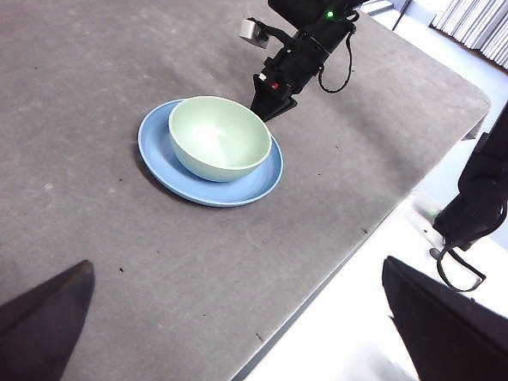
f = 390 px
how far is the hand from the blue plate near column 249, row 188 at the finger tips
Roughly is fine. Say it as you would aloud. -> Sixteen inches
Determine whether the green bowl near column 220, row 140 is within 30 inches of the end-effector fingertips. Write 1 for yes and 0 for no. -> 1
